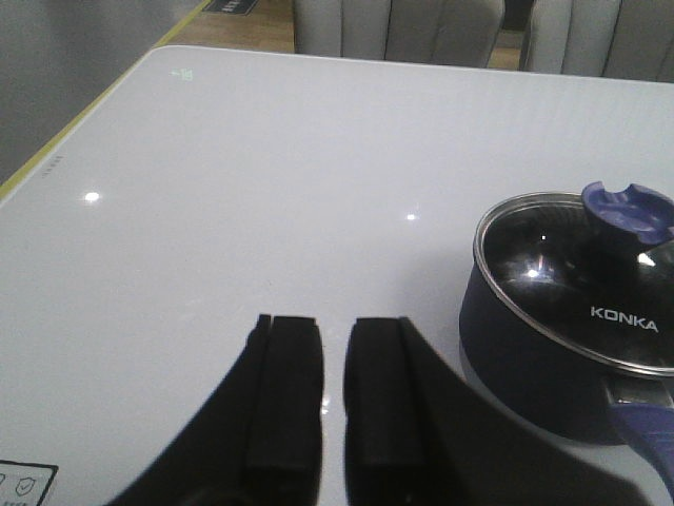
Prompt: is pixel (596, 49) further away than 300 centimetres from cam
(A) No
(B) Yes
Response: (A)

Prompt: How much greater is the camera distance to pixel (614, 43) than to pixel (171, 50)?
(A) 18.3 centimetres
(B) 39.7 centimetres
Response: (B)

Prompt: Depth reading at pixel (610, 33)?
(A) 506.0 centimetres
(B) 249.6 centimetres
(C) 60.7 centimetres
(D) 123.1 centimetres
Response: (D)

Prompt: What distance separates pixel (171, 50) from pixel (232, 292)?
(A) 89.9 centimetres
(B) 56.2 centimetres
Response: (B)

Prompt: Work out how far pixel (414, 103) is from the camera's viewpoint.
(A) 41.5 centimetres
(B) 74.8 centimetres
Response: (B)

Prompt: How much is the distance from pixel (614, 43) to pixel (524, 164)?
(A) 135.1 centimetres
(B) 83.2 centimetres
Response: (B)

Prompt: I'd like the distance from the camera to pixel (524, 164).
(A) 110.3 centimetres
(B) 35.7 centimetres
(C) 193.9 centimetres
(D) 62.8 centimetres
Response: (D)

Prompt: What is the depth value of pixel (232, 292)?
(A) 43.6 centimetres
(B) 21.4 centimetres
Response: (A)

